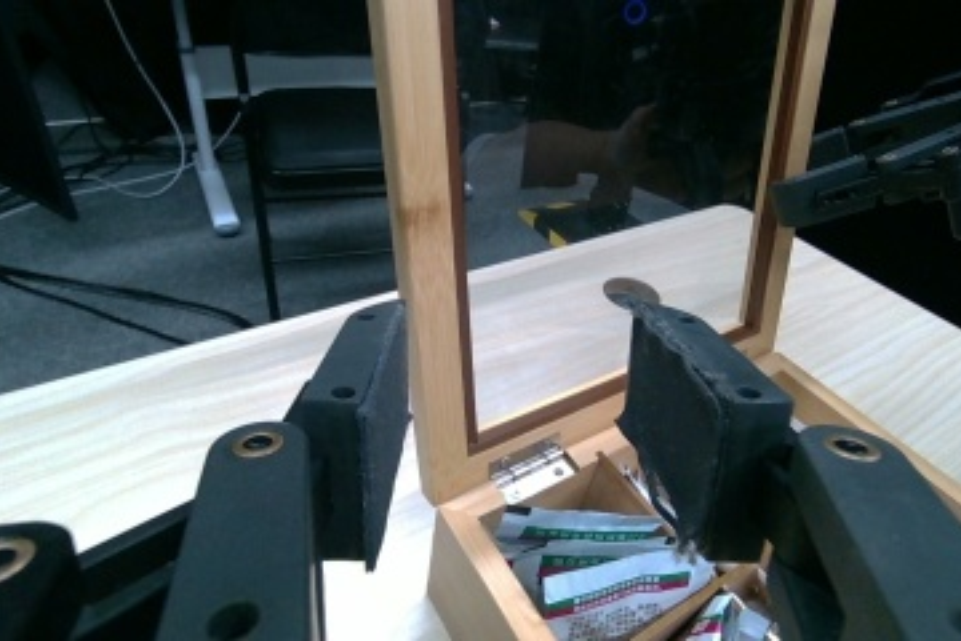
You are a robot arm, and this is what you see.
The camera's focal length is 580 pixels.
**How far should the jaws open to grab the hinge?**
About 0.8 inches

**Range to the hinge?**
About 10.0 inches

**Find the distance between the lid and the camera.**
About 9.5 inches

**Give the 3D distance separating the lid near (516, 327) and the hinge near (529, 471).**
About 2.6 inches

